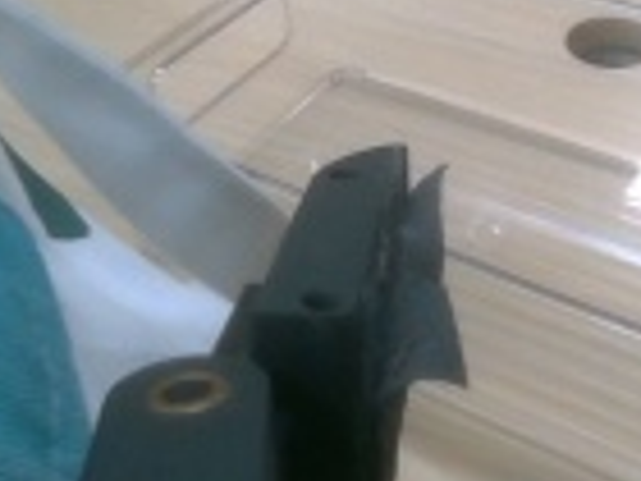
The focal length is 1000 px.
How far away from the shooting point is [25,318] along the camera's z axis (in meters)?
0.140

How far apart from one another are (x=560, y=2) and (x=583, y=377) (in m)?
0.260

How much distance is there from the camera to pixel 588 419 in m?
0.343

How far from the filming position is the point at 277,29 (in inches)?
21.66

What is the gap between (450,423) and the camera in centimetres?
35.1

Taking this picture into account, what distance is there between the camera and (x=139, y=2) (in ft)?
1.936

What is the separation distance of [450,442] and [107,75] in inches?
8.07

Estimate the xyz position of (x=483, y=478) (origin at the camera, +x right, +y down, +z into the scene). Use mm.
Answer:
(55, 79, 333)

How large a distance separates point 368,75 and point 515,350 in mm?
193

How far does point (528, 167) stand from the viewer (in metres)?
0.442

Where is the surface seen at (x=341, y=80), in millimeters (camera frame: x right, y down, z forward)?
(12, -82, 508)

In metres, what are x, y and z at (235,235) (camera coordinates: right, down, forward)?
(-0.017, -0.001, 0.212)

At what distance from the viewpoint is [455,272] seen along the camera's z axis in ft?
1.322

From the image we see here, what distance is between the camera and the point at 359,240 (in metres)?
0.084

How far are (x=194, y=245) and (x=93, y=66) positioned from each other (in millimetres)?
45

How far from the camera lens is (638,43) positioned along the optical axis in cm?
49.8

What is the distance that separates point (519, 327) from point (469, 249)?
0.154 ft

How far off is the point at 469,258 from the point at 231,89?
6.81 inches
